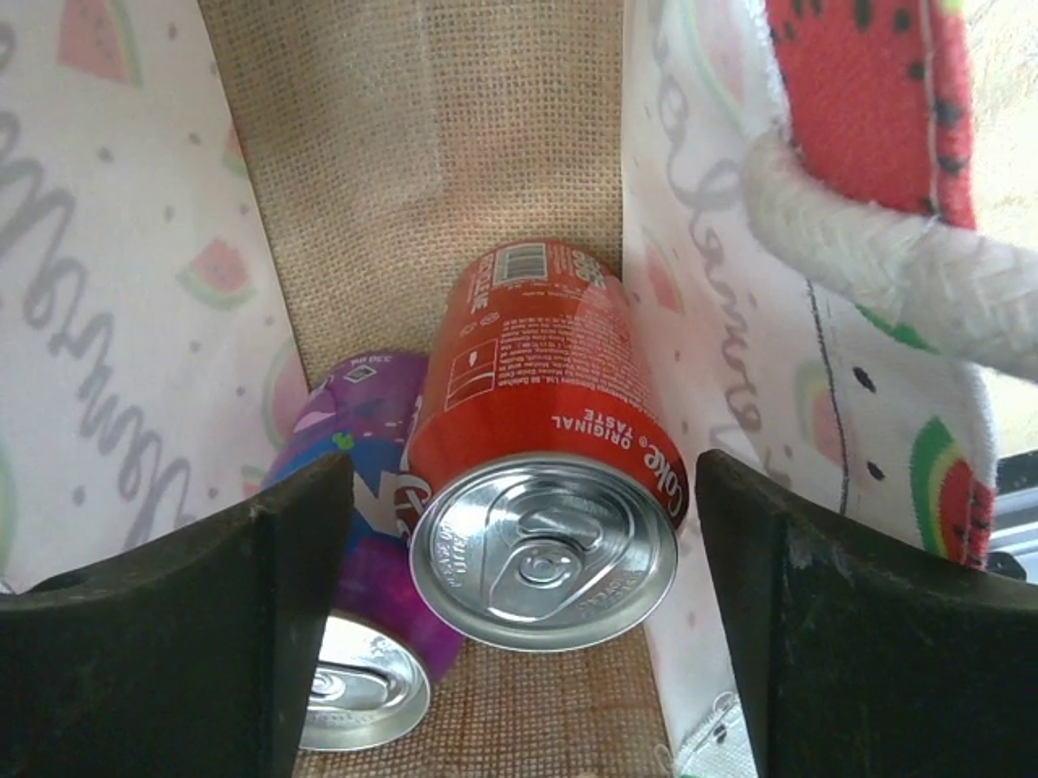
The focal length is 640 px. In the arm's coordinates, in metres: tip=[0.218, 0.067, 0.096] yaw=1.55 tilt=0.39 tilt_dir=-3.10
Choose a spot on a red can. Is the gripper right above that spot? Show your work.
Red can: at (544, 470)
Where the gripper would land: (524, 465)
Offset right in the image ≈ 0.005 m
Offset up in the image ≈ 0.020 m
Image right, in the arm's axes = (cos(yaw), sin(yaw)) = (cos(1.55), sin(1.55)) = (0.021, 1.000)
Image up, in the arm's axes = (-sin(yaw), cos(yaw)) = (-1.000, 0.021)
Move = offset right · image right + offset up · image up = 0.005 · (0.021, 1.000) + 0.020 · (-1.000, 0.021) = (-0.020, 0.005) m
Goal = tip + move = (0.218, 0.067) + (-0.020, 0.005) = (0.198, 0.072) m
Length of the move = √((-0.020)² + 0.005²) = 0.021 m
Lined up (within 0.02 m)? 0.021 ≥ 0.02, so no
